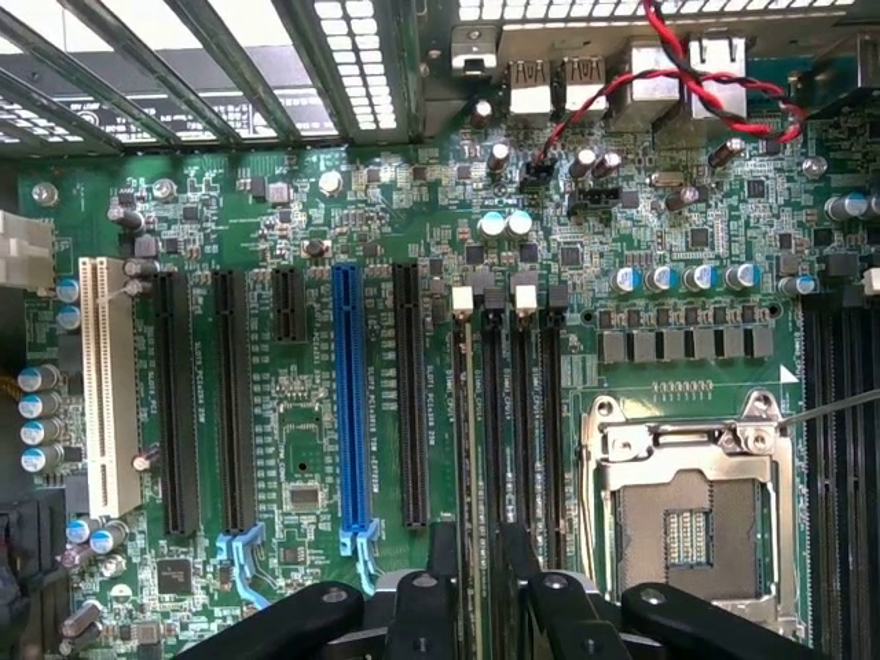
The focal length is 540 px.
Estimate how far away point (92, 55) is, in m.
0.191
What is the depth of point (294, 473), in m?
0.191
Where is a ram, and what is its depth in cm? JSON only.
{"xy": [466, 414], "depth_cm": 19.0}
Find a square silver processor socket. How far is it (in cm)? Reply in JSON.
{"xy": [688, 510], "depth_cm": 19.0}
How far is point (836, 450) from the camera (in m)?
0.191
